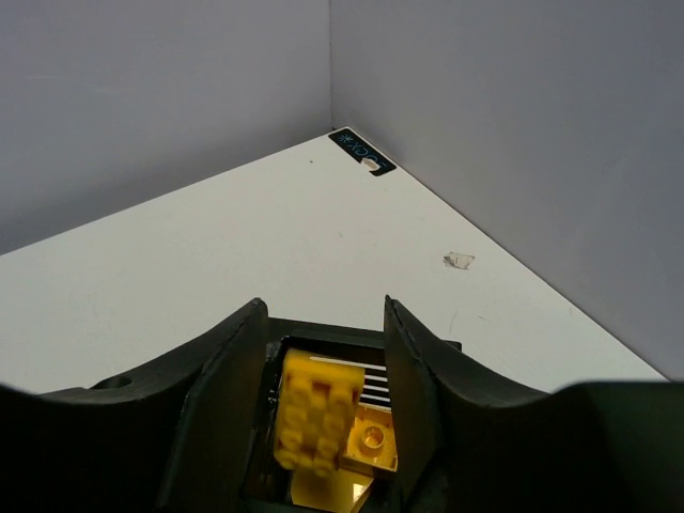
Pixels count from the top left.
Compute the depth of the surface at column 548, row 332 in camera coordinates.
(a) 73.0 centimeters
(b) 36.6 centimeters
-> (b) 36.6 centimeters
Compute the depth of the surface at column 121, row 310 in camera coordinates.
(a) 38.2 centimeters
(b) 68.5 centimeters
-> (a) 38.2 centimeters
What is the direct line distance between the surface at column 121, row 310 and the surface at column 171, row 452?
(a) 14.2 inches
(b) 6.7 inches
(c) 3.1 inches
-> (a) 14.2 inches
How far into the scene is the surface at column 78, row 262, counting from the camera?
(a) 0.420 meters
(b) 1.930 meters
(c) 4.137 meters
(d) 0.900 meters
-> (a) 0.420 meters
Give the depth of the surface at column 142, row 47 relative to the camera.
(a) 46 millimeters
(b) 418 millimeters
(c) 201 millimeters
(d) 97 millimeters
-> (b) 418 millimeters
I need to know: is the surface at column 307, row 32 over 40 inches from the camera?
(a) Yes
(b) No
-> (b) No
